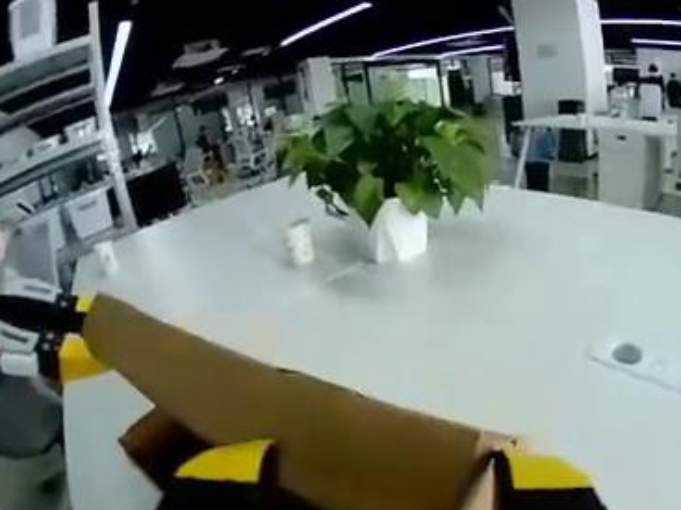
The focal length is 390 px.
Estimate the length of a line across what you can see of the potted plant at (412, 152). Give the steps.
Real size: about 29.4 cm
Endpoints: (333, 214), (462, 113)
Size in the image = sqrt((462 - 333)^2 + (214 - 113)^2) = 164 px
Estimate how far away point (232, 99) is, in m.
5.978
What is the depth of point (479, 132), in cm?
63.7
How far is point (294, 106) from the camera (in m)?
6.297
